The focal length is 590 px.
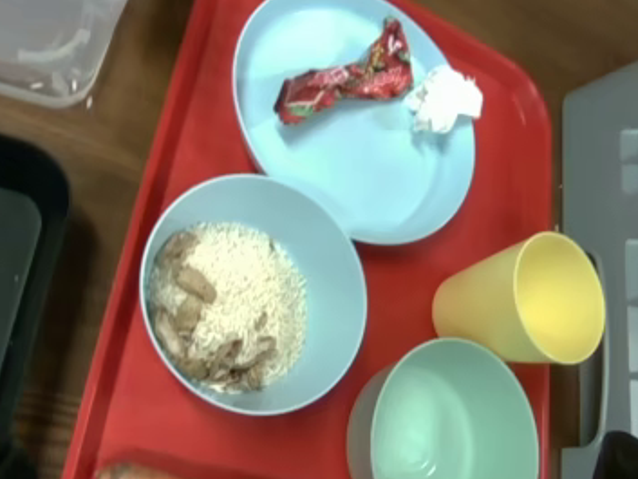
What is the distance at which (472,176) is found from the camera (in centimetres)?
41.2

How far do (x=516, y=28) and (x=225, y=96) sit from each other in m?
0.307

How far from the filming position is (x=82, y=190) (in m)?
0.305

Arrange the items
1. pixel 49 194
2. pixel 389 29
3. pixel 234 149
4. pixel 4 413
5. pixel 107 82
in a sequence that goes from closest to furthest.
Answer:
pixel 4 413 → pixel 49 194 → pixel 107 82 → pixel 234 149 → pixel 389 29

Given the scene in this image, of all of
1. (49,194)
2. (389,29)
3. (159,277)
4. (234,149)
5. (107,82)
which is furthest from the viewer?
(389,29)

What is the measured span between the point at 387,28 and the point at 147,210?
209mm

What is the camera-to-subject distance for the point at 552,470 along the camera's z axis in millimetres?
406

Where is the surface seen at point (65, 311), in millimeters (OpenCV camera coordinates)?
(-124, 36, 285)

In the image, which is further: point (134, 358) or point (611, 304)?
point (611, 304)

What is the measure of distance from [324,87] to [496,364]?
0.200m

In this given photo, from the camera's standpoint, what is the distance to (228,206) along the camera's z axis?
0.316m

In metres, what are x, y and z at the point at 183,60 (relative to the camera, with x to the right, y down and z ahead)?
(-0.078, -0.103, 0.341)

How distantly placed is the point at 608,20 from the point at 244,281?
515mm

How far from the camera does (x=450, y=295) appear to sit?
37.1 centimetres

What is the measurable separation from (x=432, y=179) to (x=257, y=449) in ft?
0.722

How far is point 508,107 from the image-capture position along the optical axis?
0.491 m

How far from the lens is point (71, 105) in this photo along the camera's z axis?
31.4 centimetres

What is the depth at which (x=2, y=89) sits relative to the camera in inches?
11.60

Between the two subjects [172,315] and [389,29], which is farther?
[389,29]

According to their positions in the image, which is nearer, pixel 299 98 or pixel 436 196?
pixel 299 98

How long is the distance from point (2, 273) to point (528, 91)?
0.413 m

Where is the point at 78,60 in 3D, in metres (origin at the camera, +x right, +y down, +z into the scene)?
(-0.129, -0.096, 0.315)

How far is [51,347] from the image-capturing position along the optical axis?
0.277 metres
